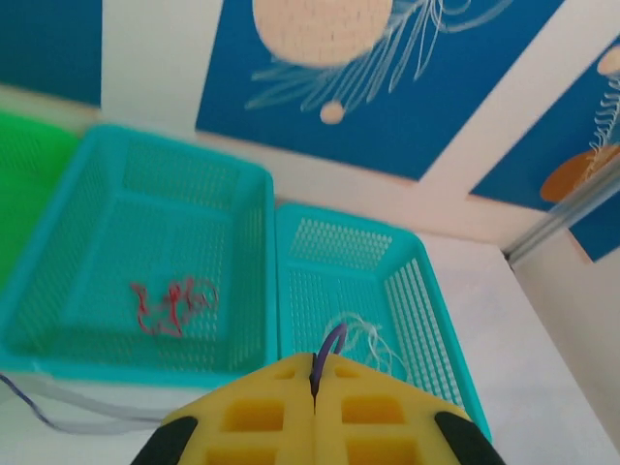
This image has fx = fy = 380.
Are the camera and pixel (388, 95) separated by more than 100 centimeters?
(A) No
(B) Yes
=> (A)
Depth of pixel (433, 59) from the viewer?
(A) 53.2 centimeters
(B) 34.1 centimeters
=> (A)
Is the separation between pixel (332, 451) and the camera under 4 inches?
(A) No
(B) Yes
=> (B)
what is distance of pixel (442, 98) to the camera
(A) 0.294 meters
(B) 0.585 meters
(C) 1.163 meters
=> (B)
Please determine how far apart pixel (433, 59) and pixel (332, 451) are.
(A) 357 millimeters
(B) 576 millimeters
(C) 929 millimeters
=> (B)
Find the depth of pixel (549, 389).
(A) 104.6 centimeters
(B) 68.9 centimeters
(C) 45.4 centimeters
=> (B)
